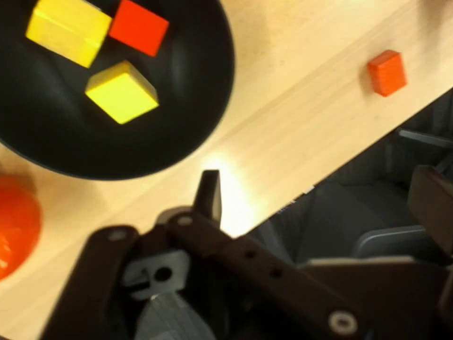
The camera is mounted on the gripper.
The horizontal direction the red-orange block @ (139, 27) must move in the image to reach the black bowl @ (28, 102) is left.
from the camera's view, the orange block @ (387, 69) is, relative to the black bowl @ (28, 102), on the right.
the on-screen vertical direction for getting the red-orange block @ (139, 27) to the black bowl @ (28, 102) is down
